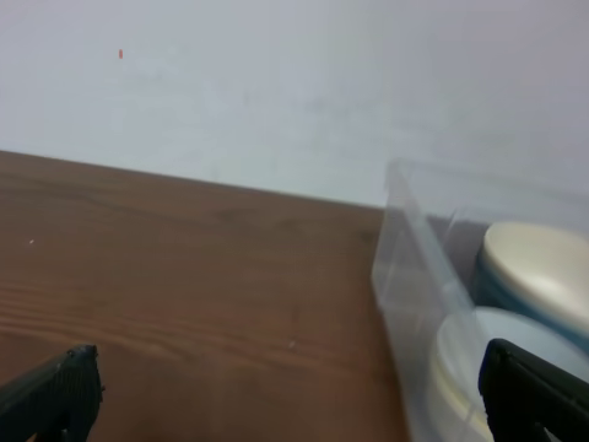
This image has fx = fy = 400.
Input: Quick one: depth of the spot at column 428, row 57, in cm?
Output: Around 54.2 cm
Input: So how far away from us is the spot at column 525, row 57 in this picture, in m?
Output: Around 0.548 m
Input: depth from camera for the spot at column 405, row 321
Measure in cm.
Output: Around 34.8 cm
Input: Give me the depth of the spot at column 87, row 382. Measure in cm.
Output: Around 8.8 cm
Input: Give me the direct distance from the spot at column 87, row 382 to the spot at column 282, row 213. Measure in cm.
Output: Around 48.7 cm
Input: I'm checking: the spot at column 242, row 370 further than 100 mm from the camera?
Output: Yes
